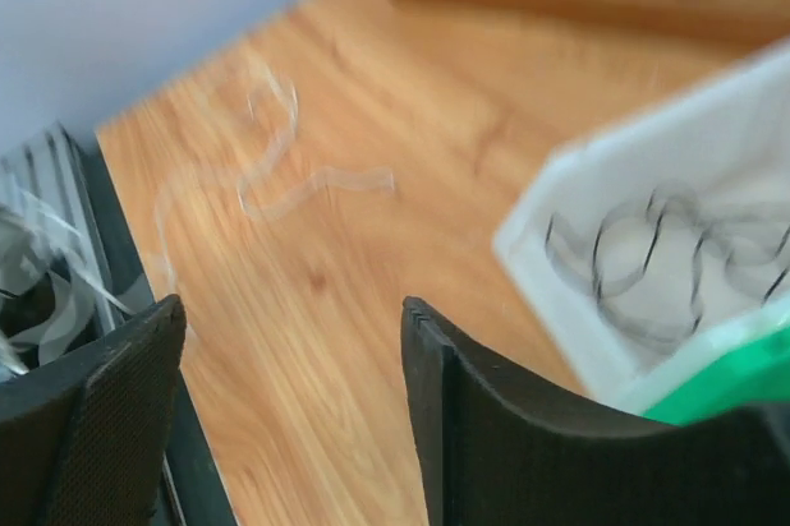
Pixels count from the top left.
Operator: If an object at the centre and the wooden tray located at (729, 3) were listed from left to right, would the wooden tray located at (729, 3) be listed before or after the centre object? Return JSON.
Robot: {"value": "after"}
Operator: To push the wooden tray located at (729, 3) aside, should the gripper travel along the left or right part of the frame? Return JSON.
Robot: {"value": "right"}
